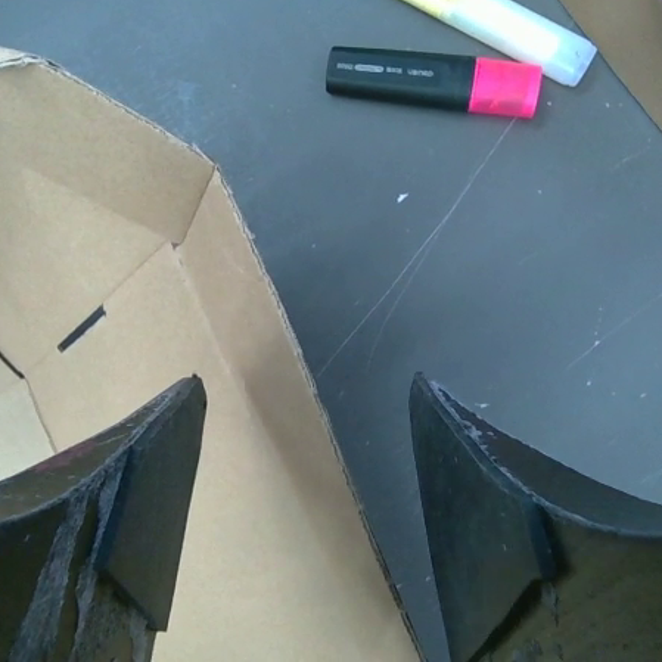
| the cardboard at column 80, row 245 camera distance | 19.5 cm. |
| range to the pink marker | 28.1 cm. |
| width (the pink marker) | 2.6 cm. |
| length of the pink marker | 10.3 cm. |
